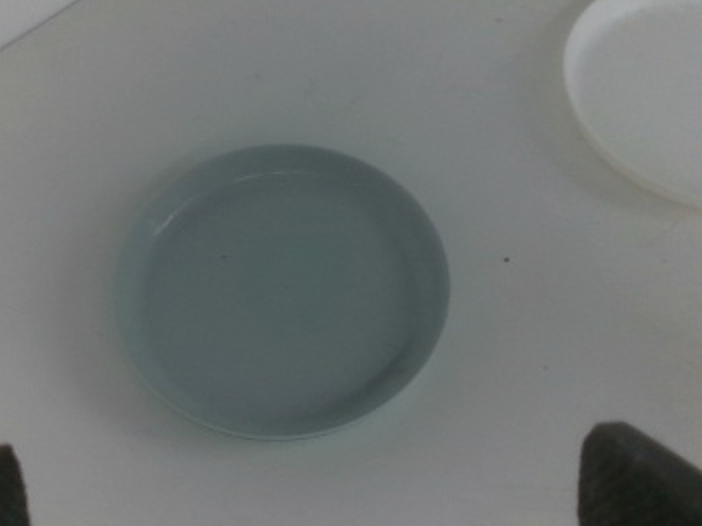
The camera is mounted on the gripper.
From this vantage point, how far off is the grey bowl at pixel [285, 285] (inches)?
About 20.8 in
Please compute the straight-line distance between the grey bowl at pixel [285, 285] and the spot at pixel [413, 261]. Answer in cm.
About 7.6 cm
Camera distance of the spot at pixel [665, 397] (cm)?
About 49.0 cm
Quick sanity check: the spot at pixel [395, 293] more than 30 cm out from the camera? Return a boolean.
True
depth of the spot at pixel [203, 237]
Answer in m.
About 0.546 m
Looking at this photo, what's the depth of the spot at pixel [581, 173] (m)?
About 0.573 m
